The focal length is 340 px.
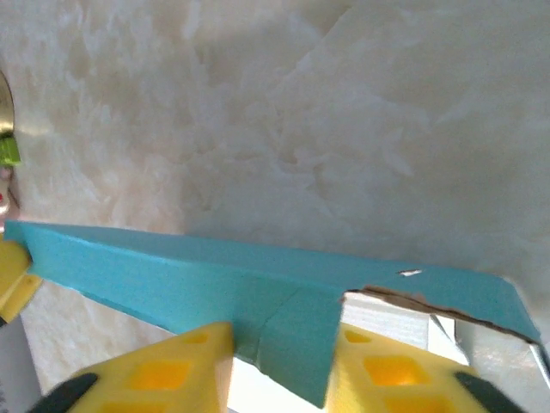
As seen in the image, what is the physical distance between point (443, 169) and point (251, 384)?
0.23 m

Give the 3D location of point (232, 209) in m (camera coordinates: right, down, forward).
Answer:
(-0.032, 0.000, 0.252)

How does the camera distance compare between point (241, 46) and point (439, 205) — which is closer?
point (439, 205)

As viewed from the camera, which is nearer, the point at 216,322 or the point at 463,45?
the point at 216,322

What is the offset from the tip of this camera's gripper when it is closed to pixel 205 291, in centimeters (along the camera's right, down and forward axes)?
(-2.0, -1.2, 0.3)

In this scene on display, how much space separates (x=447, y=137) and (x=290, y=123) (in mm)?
90

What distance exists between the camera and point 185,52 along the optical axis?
0.25 m

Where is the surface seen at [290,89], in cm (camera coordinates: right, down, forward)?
(1.0, -7.4, 20.6)

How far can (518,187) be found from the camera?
0.504ft

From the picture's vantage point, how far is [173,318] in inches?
4.25

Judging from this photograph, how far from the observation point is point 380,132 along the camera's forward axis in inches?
7.18

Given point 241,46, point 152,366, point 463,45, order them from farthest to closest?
point 241,46
point 463,45
point 152,366

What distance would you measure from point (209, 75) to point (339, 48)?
0.10 meters

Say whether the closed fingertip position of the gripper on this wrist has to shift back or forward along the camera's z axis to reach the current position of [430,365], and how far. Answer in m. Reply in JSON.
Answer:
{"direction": "back", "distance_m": 0.027}

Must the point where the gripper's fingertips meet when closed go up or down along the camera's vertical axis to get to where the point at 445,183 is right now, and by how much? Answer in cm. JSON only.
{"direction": "up", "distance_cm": 4.9}

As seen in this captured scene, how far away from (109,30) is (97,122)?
8.4 cm

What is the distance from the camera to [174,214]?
29.0 cm

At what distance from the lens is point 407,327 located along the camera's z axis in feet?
0.64

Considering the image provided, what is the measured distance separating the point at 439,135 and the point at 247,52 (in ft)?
0.42

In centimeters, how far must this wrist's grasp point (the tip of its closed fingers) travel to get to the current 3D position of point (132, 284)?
6.0

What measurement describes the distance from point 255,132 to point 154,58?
0.370 feet

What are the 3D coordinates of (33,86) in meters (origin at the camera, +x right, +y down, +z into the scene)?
(-0.275, -0.140, 0.379)

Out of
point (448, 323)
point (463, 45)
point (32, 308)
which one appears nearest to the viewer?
point (463, 45)

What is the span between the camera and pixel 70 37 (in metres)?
0.32

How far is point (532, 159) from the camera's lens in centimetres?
14.9

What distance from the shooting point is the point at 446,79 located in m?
0.16

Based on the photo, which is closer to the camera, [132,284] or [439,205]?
[132,284]
